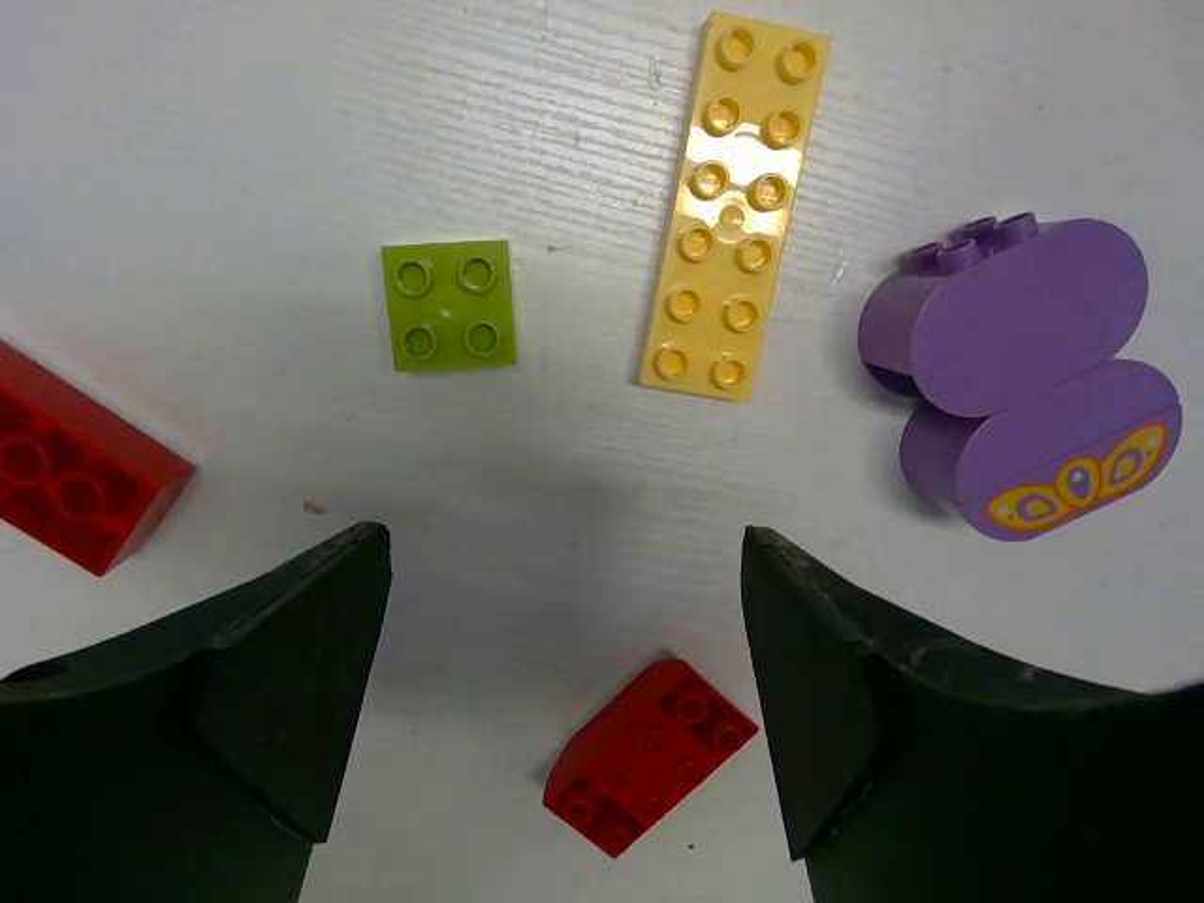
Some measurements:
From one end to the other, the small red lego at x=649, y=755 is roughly 61 mm.
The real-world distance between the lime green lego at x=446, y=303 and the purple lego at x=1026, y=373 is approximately 149 mm.
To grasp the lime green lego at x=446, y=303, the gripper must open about 31 mm.
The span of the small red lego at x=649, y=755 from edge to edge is 36 mm.
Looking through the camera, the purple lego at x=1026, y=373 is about 187 mm away.
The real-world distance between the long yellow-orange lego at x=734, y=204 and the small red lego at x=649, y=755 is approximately 160 mm.
